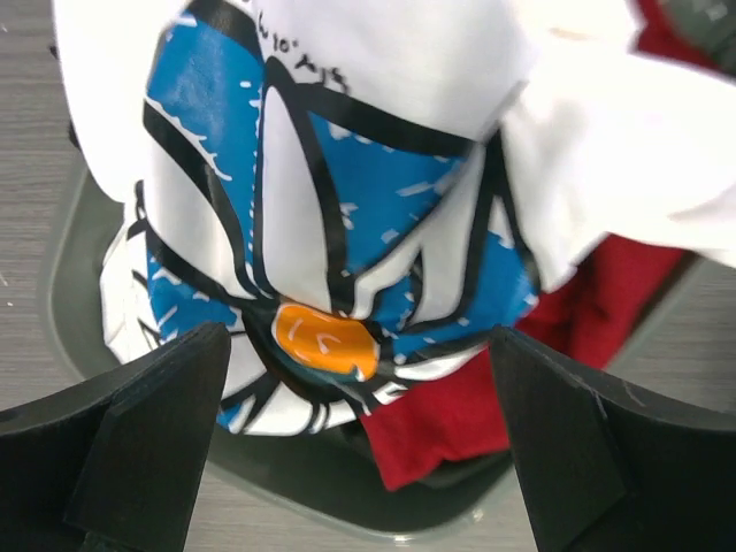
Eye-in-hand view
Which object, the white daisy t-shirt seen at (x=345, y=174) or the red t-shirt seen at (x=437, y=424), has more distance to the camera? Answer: red t-shirt
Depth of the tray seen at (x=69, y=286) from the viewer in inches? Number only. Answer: 9.2
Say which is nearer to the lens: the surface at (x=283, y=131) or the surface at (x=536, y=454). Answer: surface at (x=536, y=454)
